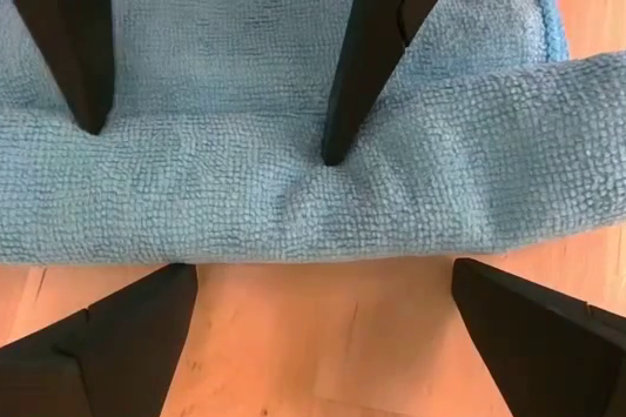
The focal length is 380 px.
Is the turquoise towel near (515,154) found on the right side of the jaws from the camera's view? yes
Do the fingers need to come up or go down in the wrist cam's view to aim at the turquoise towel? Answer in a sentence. To face the turquoise towel head-on, the arm should shift in its camera frame up.
